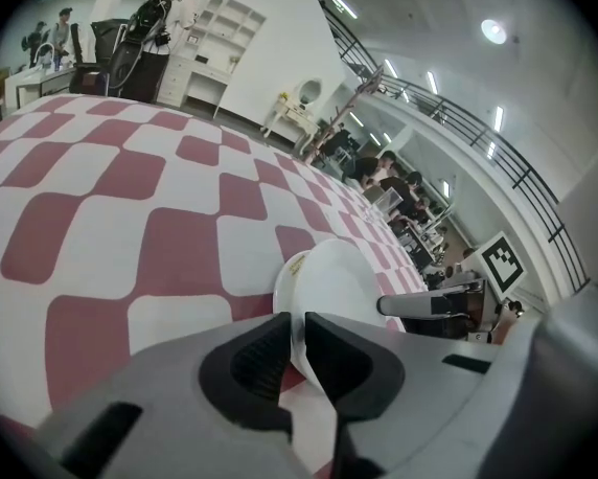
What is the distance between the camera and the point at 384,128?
4522 mm

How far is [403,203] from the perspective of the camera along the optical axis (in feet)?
5.082

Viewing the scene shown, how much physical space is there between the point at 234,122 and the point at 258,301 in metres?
3.386

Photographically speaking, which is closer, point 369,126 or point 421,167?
point 421,167

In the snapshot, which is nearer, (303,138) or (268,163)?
(268,163)

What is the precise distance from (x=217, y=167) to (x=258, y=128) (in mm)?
3680

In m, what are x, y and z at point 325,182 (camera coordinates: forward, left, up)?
(0.479, -0.085, 0.181)

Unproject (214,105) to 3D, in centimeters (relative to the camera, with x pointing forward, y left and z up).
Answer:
(221.6, 158.7, 254.2)

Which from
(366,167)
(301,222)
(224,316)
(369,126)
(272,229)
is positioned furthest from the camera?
(369,126)

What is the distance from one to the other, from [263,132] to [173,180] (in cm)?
361.5

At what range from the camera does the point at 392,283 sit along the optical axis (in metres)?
0.338

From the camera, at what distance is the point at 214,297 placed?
11.3 centimetres

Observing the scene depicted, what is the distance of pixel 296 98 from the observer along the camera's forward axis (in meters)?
2.631

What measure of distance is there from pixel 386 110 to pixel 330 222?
5.450 m

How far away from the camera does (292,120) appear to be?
275.3cm

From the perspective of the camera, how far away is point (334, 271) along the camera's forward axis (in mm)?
149

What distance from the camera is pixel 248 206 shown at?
199 millimetres

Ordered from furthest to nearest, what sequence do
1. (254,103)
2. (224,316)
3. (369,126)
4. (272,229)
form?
(369,126) → (254,103) → (272,229) → (224,316)

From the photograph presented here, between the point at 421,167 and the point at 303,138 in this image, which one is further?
the point at 421,167

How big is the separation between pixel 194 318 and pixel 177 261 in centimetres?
4.7

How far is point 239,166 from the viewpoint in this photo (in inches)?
9.56

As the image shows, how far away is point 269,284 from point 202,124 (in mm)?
345

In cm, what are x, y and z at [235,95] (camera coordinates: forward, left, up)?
(220.3, 117.6, 268.7)
